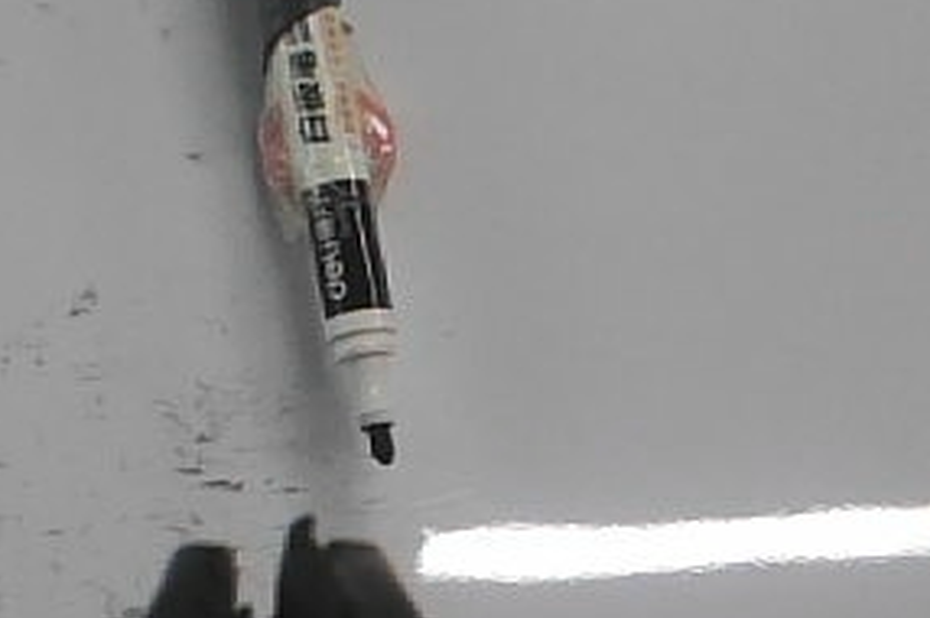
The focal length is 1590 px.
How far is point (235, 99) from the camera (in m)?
0.36
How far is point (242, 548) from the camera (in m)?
0.34
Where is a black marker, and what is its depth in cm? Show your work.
Position in the image: (323, 115)
Endpoints: (266, 156), (388, 140)
Size in the image = sqrt((388 - 266)^2 + (156 - 140)^2) = 123 px
Real size: about 2.6 cm
Distance = focal length * real size / size in the image = 1590 * 2.6 / 123 = 33.6 cm
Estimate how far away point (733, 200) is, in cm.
35.1
